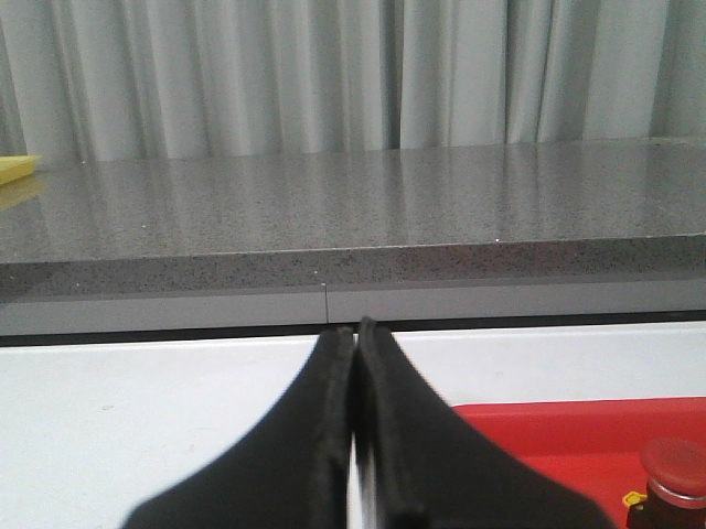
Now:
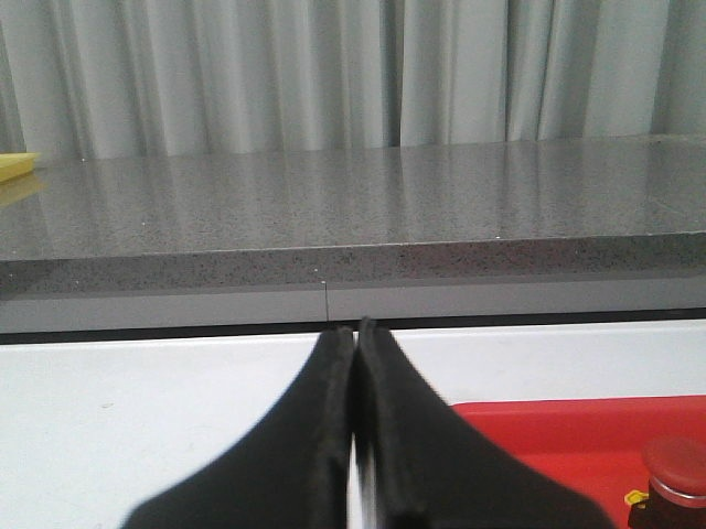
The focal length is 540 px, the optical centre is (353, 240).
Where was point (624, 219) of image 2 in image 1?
[623, 222]
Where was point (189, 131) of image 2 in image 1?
[189, 134]
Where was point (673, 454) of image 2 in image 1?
[671, 456]
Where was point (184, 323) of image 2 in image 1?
[185, 325]
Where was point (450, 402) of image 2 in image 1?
[451, 403]
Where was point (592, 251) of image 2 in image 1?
[591, 254]
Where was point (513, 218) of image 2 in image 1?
[512, 221]
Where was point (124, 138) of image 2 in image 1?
[124, 140]
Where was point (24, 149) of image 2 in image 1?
[25, 151]
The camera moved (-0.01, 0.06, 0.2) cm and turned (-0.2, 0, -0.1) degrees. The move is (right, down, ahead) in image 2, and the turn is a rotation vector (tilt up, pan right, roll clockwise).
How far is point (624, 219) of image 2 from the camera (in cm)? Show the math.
Same point in image 1: (623, 222)
Lens distortion: small
With the camera's turn undone = (623, 222) rotated by (0.2, 0, 0.1) degrees = (623, 221)
Disparity in y = 221 − 219 = 2 px, too small to triangulate
Estimated depth ≈ 57.1 cm
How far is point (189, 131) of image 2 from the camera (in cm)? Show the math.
Same point in image 1: (189, 134)
Lens distortion: small
With the camera's turn undone = (189, 134) rotated by (0.2, 0, 0.1) degrees = (189, 132)
Disparity in y = 132 − 131 = 1 px, too small to triangulate
Estimated depth ≈ 117.8 cm
